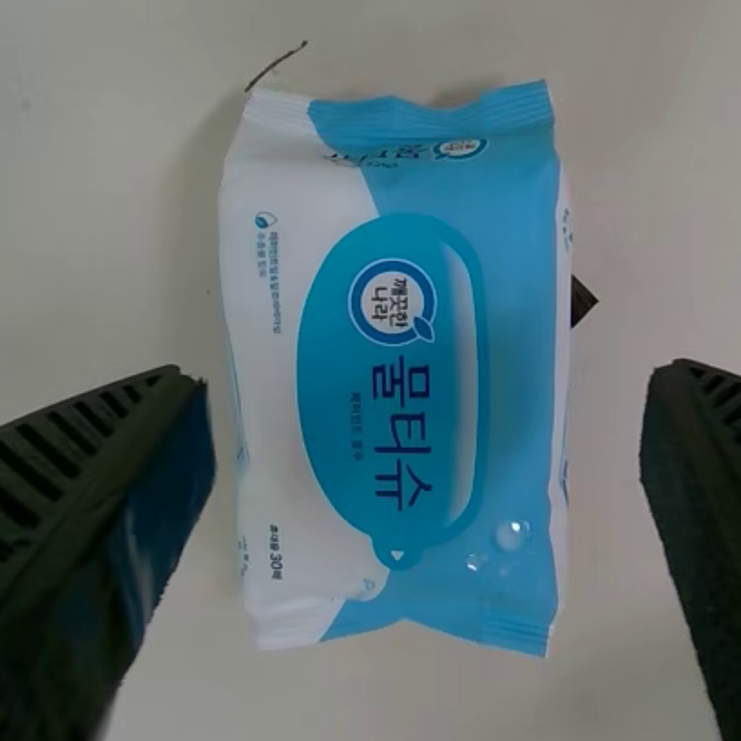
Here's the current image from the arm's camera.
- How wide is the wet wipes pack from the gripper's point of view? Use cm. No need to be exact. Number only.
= 8
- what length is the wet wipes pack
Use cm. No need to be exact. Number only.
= 13
